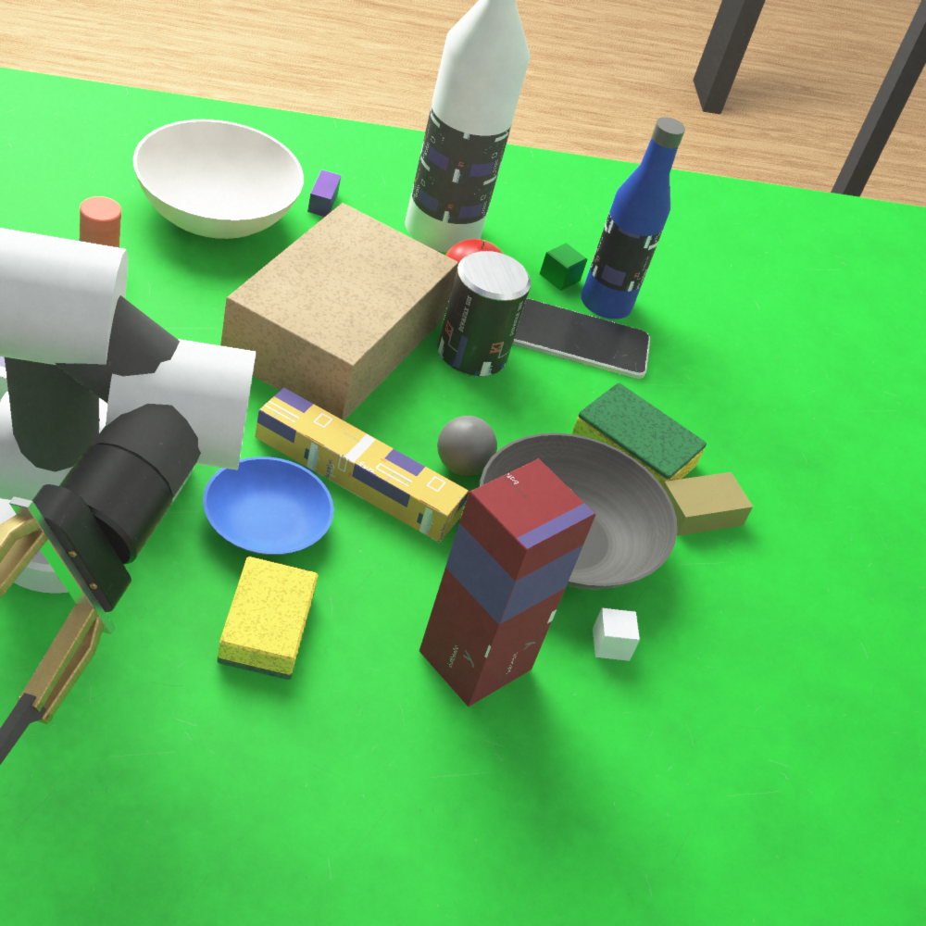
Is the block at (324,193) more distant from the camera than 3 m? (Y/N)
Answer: N
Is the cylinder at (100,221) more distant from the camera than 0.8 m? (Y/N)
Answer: Y
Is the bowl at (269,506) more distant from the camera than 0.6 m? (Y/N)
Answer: Y
